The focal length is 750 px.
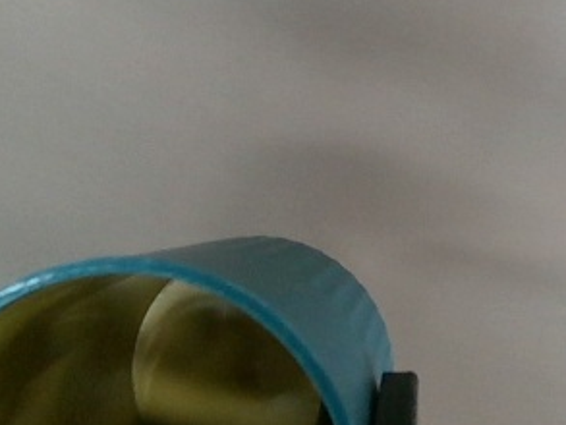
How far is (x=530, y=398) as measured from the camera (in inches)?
10.40

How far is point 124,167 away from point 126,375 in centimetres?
9.5

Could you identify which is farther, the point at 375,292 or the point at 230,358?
the point at 375,292

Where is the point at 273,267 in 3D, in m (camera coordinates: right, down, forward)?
(-0.002, 0.013, 0.181)

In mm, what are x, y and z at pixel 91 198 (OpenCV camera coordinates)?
(-72, -6, 305)

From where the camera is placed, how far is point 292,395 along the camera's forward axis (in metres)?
0.23

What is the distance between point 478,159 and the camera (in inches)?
9.65

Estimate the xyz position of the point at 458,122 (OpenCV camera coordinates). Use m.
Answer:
(0.059, -0.030, 0.244)

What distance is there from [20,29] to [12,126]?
38 millimetres

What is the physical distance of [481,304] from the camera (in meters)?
0.26

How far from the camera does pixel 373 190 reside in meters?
0.26

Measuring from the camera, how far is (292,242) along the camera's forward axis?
26.8cm

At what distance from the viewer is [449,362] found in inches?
10.69

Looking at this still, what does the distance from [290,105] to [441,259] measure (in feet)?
0.25

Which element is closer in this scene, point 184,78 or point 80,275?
point 80,275

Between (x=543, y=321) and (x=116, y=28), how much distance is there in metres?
0.18

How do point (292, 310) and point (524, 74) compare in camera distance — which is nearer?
point (292, 310)

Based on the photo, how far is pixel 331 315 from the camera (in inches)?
6.53

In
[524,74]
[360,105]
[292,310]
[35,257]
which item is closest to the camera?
[292,310]

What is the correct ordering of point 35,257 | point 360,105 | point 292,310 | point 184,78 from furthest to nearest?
point 35,257 > point 184,78 > point 360,105 > point 292,310

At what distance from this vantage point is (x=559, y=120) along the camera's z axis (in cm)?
23.1

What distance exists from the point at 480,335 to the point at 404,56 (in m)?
0.10

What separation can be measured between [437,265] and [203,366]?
86 mm
